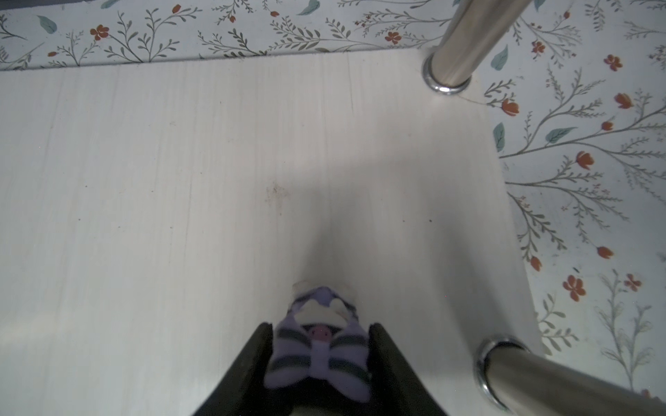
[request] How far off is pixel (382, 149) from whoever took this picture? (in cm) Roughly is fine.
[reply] Roughly 14 cm.
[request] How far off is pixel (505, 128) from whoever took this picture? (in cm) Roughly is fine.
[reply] Roughly 21 cm.
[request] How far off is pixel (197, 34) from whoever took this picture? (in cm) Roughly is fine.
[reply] Roughly 24 cm.
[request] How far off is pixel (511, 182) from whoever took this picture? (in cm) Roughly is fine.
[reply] Roughly 20 cm.
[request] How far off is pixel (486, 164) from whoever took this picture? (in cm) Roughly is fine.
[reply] Roughly 14 cm.
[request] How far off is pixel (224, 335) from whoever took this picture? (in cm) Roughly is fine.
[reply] Roughly 12 cm.
